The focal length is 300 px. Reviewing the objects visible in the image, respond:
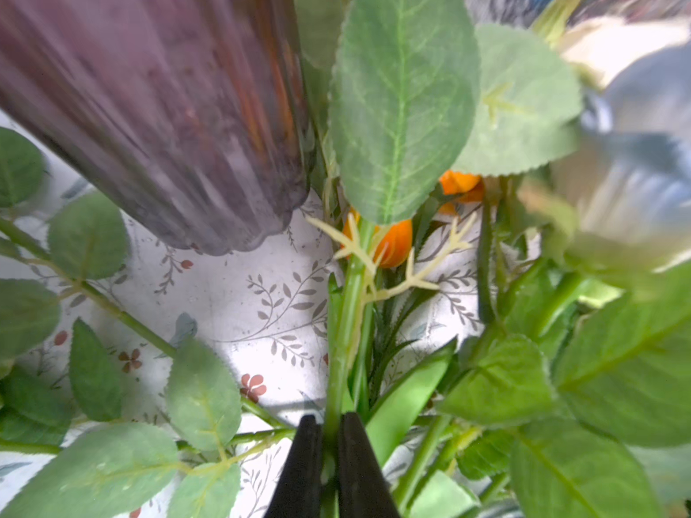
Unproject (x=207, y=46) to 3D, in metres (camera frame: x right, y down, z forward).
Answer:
(-0.029, -0.042, 0.060)

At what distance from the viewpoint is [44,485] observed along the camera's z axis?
0.11m

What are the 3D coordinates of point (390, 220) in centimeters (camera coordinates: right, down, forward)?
(1.3, -1.0, 8.8)

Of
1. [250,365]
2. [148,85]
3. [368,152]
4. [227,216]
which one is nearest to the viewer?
[148,85]

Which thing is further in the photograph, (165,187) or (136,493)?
(136,493)

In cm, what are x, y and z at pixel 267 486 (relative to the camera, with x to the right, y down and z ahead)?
(-4.4, 12.0, 16.4)

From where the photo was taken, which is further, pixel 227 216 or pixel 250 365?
pixel 250 365

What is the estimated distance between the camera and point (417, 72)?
7.7 centimetres

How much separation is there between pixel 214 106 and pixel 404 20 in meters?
0.05

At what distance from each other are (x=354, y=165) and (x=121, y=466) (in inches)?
6.13

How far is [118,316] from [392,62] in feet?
0.53

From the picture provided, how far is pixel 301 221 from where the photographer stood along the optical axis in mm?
179

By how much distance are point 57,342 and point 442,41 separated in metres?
0.22

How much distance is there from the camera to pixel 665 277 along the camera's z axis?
94mm

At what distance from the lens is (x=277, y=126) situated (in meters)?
0.09

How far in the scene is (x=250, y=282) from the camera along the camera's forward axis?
17.1 centimetres

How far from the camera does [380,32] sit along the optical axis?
0.07 m

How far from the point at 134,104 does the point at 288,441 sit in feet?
0.55

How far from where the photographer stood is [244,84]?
0.07 m

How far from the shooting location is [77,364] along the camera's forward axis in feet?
0.47

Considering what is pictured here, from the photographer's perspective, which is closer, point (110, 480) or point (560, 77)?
point (560, 77)

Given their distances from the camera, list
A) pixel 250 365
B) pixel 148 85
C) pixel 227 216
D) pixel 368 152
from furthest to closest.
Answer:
pixel 250 365, pixel 227 216, pixel 368 152, pixel 148 85

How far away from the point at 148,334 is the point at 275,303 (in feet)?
0.22
